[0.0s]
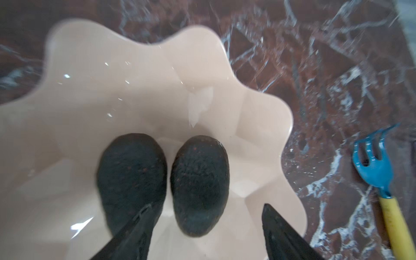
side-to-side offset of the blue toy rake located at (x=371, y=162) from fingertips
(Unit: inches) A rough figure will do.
right: 11
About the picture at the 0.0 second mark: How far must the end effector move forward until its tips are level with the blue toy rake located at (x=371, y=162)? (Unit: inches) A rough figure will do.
5
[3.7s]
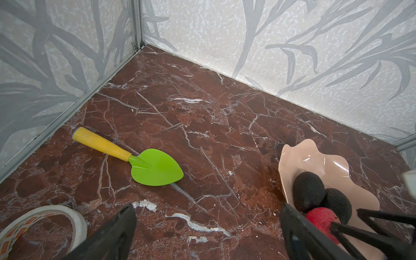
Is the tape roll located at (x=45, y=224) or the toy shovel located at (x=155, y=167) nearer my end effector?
toy shovel
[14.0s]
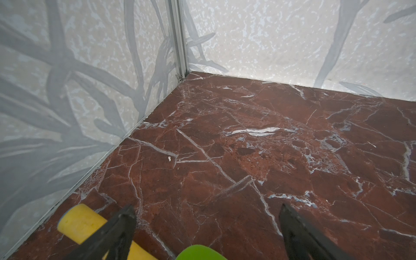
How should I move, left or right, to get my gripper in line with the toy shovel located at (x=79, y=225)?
left
